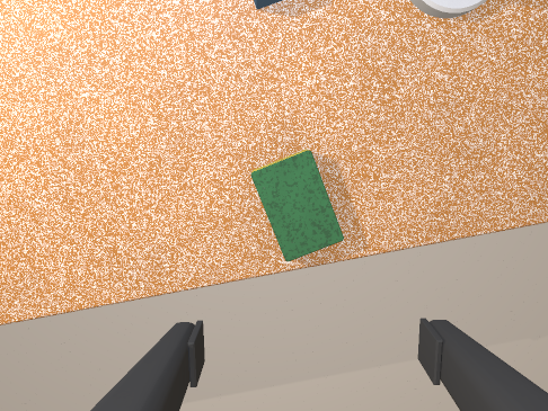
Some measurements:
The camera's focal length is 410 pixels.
> What's the camera depth reading for the sponge at 297,205?
37.9 cm
> Compute the norm of the vector from the sponge at 297,205 to point 114,340.
99.9 cm
> For this image, is point 211,298 less than 300 cm away from the camera?
Yep
> What depth would a depth sensor at the camera report for point 473,60?
38.6 cm
> How far is point 12,195 to point 411,244?
39.1 cm
